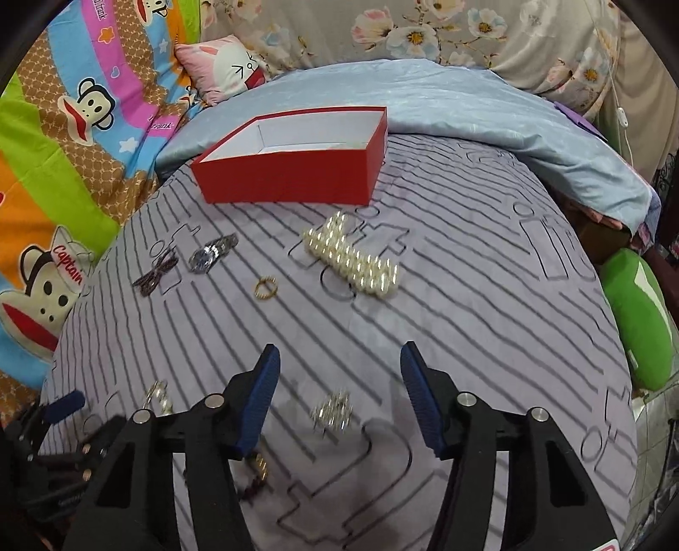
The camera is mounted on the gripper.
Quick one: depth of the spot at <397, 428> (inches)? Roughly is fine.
6

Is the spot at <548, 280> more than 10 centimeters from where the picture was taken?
yes

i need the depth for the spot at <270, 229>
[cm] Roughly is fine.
27

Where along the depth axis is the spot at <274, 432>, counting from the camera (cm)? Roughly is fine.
15

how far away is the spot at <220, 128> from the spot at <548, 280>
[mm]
652

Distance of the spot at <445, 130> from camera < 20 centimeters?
no

